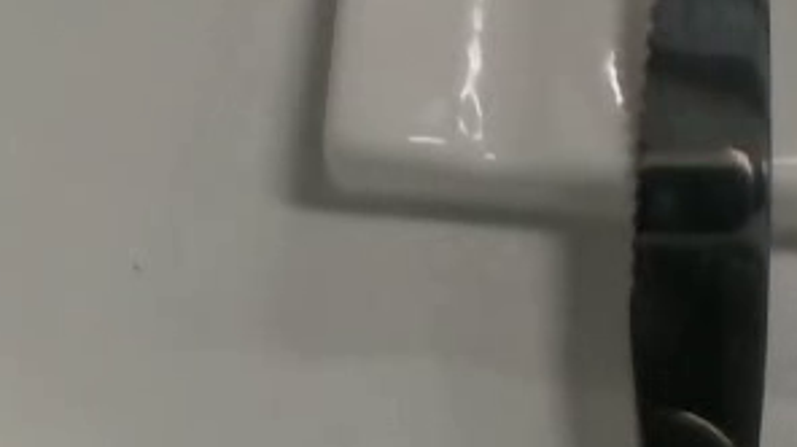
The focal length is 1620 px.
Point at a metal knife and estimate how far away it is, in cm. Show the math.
Location: (698, 284)
Opposite edges: (635, 353), (764, 358)
Apparent size = √((764 - 635)² + (358 - 353)²) = 129 px
Physical size ≈ 1.7 cm
Depth = focal length × physical size / apparent size = 1620 × 1.7 / 129 = 21.3 cm
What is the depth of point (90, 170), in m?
0.222
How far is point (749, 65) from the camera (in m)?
0.202
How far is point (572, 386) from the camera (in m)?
0.222
